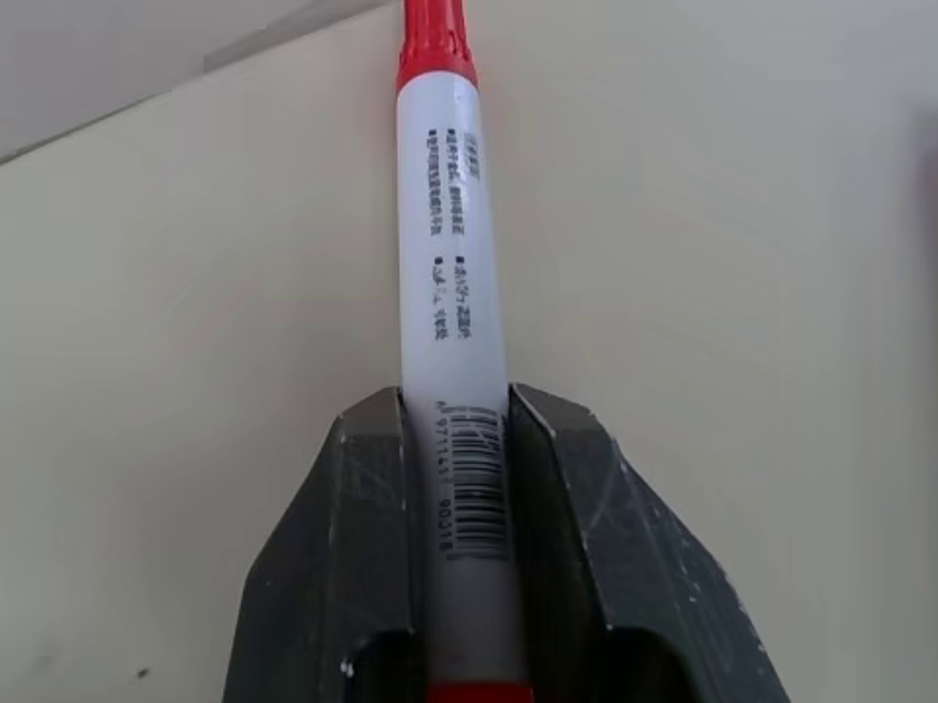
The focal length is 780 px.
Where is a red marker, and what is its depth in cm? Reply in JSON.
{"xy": [451, 355], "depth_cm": 9.7}
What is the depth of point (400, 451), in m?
0.079
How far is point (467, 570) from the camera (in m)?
0.081
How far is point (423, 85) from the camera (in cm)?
12.2
